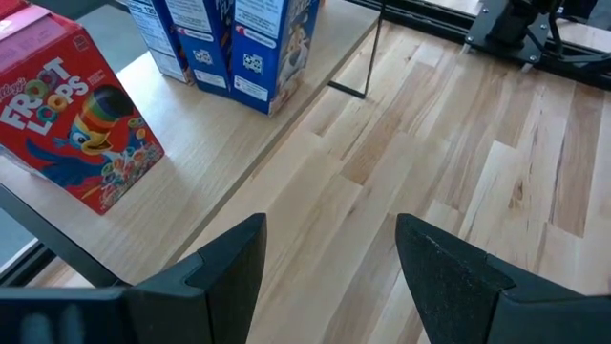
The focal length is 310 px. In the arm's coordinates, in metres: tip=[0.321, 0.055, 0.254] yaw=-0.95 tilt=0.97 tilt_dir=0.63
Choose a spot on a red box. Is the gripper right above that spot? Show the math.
Red box: pixel (77, 137)
Going straight down, the gripper lands at: (321, 338)
Offset right in the image ≈ -0.158 m
Offset up in the image ≈ 0.085 m
Image right, in the arm's axes = (cos(yaw), sin(yaw)) = (cos(-0.95), sin(-0.95)) = (0.582, -0.813)
Image up, in the arm's axes = (-sin(yaw), cos(yaw)) = (0.813, 0.582)
Move = offset right × image right + offset up × image up = -0.158 × (0.582, -0.813) + 0.085 × (0.813, 0.582) = (-0.023, 0.178) m
New position = tip + move = (0.321, 0.055) + (-0.023, 0.178) = (0.298, 0.233) m
Distance to move = √((-0.023)² + 0.178²) = 0.179 m
Lined up (within 0.02 m)? 0.179 ≥ 0.02, so no
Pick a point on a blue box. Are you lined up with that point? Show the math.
Blue box: pixel (274, 23)
Going straight down, the gripper lands at: (321, 338)
Offset right in the image ≈ -0.035 m
Offset up in the image ≈ 0.170 m
Image right, in the arm's axes = (cos(yaw), sin(yaw)) = (cos(-0.95), sin(-0.95)) = (0.582, -0.813)
Image up, in the arm's axes = (-sin(yaw), cos(yaw)) = (0.813, 0.582)
Move = offset right × image right + offset up × image up = -0.035 × (0.582, -0.813) + 0.170 × (0.813, 0.582) = (0.118, 0.127) m
New position = tip + move = (0.321, 0.055) + (0.118, 0.127) = (0.439, 0.182) m
Distance to move = √(0.118² + 0.127²) = 0.173 m
Lined up (within 0.02 m)? 0.173 ≥ 0.02, so no
